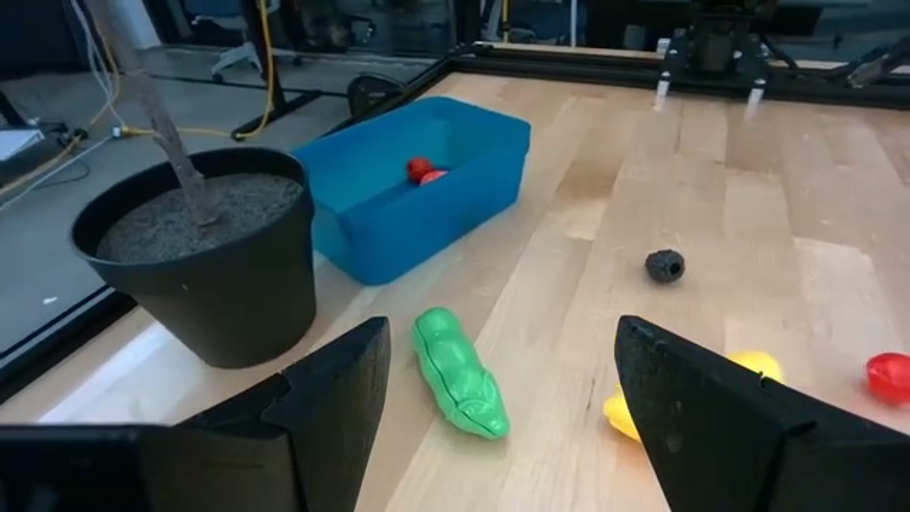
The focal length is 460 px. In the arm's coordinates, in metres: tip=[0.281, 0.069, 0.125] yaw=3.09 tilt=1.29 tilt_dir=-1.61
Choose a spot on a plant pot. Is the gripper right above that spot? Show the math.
Plant pot: at (199, 256)
Going straight down, the gripper lands: below the image
Error right in the image ≈ -0.130 m
Error up in the image ≈ 0.090 m
Image right, in the arm's axes = (cos(yaw), sin(yaw)) = (cos(3.09), sin(3.09)) = (-0.999, 0.052)
Image up, in the arm's axes = (-sin(yaw), cos(yaw)) = (-0.052, -0.999)
Move = error right × image right + error up × image up = -0.130 × (-0.999, 0.052) + 0.090 × (-0.052, -0.999) = (0.125, -0.097) m
New position = tip + move = (0.281, 0.069) + (0.125, -0.097) = (0.406, -0.028) m
Length of the move = √(0.125² + (-0.097)²) = 0.158 m
Lined up (within 0.02 m)? 0.158 ≥ 0.02, so no
